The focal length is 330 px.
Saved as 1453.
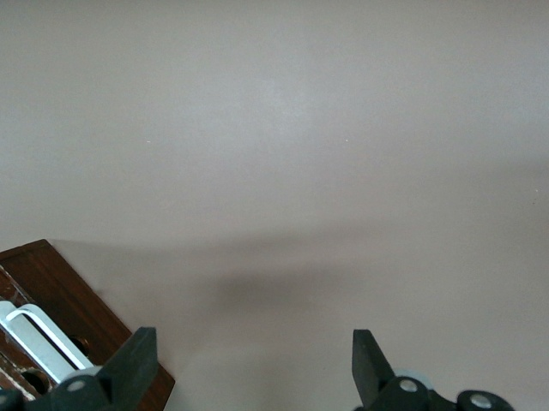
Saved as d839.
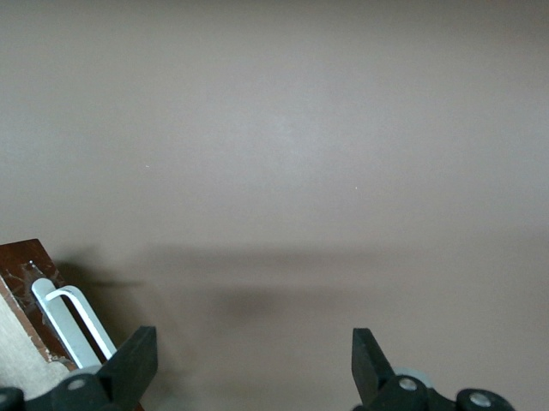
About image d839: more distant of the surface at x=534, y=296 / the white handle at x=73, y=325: The surface at x=534, y=296.
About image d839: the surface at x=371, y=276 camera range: 53 cm.
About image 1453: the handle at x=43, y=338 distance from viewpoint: 44 cm.
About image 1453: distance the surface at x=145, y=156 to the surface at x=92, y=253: 20 cm.
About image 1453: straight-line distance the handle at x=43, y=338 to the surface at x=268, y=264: 34 cm.
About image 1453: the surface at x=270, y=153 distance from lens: 55 cm.
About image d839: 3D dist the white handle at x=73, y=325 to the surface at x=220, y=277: 21 cm.
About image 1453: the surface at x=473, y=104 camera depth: 54 cm.
